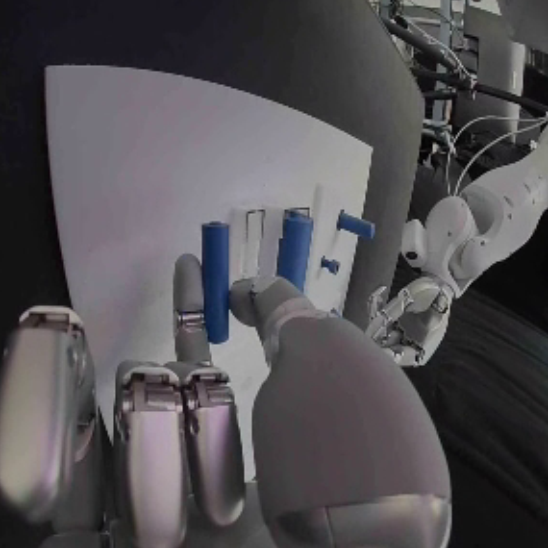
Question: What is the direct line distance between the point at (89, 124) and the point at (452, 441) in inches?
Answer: approximately 58.5 in

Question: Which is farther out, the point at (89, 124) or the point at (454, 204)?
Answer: the point at (454, 204)

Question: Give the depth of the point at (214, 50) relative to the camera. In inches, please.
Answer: approximately 5.4 in

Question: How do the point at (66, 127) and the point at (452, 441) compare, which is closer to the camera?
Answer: the point at (66, 127)

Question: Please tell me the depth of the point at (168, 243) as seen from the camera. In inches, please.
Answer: approximately 5.7 in

